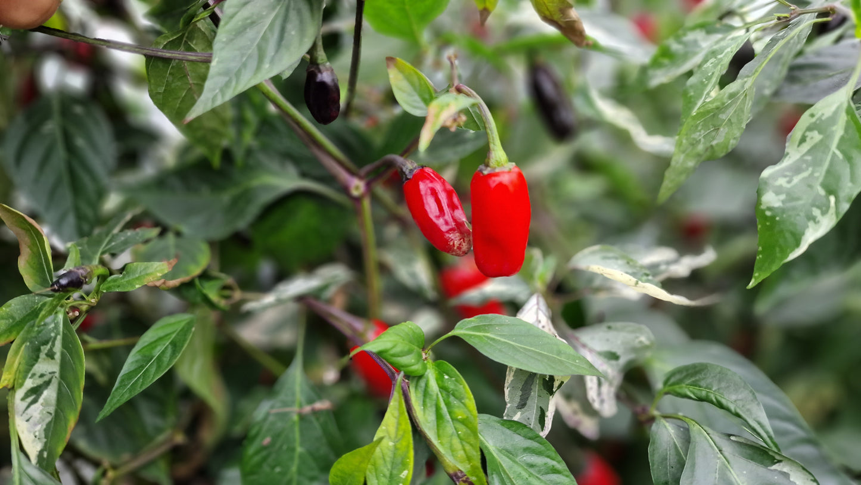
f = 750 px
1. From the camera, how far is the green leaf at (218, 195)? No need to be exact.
Approx. 251 mm
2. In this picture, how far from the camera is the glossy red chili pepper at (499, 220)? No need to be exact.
Approx. 170 mm
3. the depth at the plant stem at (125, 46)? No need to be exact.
Approx. 171 mm
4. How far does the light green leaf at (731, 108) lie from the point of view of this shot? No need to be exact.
Approx. 170 mm
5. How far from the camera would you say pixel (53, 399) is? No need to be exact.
Approx. 168 mm
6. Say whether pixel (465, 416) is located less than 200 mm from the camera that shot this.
Yes
